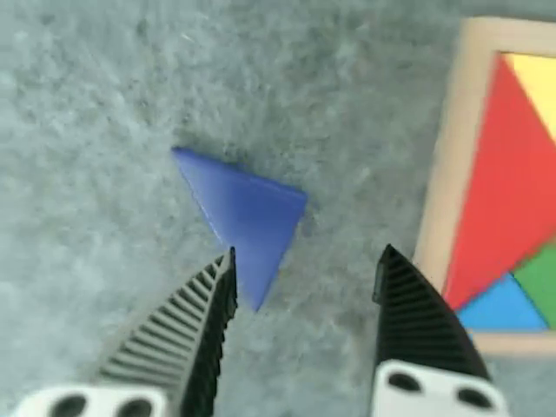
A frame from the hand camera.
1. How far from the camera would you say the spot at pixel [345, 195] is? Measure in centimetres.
14.7 centimetres.
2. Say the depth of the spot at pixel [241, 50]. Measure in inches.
5.2 inches.
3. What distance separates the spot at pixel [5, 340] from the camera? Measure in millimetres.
152 millimetres.
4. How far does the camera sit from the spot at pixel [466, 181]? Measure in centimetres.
13.9 centimetres.
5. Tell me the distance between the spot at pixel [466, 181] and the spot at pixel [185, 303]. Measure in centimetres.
10.5 centimetres.
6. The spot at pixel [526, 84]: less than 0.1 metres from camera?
No.
